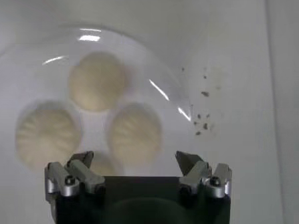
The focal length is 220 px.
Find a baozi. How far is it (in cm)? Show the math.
Pixel: (135, 133)
Endpoints: (134, 104), (134, 166)
Apparent size = 166 - 104 = 62 px
Actual size ≈ 9.1 cm
Distance = focal length * actual size / apparent size = 220 * 9.1 / 62 = 32.3 cm
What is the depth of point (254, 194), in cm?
35.8
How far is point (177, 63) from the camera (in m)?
0.357
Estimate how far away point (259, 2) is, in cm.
40.8
